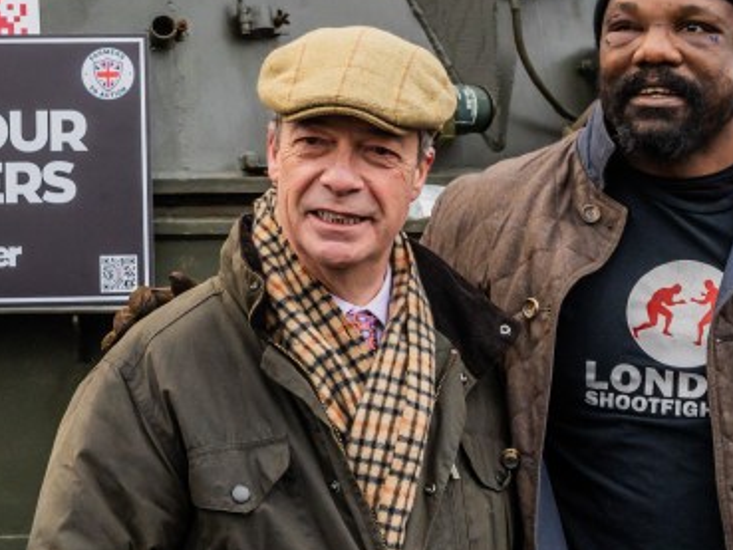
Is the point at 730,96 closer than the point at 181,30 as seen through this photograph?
Yes

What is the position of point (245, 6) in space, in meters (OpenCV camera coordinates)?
(-0.31, -0.69, 4.06)

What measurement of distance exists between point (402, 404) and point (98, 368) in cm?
44

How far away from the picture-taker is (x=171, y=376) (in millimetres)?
2214

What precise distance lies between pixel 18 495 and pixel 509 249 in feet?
4.90

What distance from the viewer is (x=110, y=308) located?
351 centimetres

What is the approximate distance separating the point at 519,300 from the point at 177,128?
5.15 feet

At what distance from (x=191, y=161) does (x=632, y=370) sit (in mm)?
1678

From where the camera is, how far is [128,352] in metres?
2.25

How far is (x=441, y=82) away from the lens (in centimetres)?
235

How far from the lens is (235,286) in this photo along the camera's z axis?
2.28m

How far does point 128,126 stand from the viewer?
3.59 m

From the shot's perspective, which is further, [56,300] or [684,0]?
[56,300]

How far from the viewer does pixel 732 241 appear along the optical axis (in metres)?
2.57

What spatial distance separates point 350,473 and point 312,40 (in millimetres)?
621

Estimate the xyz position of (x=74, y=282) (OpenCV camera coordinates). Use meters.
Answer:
(-0.65, 0.02, 3.50)

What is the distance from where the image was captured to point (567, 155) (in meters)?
2.71

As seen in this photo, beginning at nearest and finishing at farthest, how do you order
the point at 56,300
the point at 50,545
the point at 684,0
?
the point at 50,545
the point at 684,0
the point at 56,300

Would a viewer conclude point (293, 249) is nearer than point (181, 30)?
Yes

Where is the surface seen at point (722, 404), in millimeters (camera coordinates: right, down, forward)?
(520, 191, 2454)

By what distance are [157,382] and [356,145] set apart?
0.44m

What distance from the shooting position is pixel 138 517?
215 centimetres

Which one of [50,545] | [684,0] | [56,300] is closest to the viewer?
[50,545]
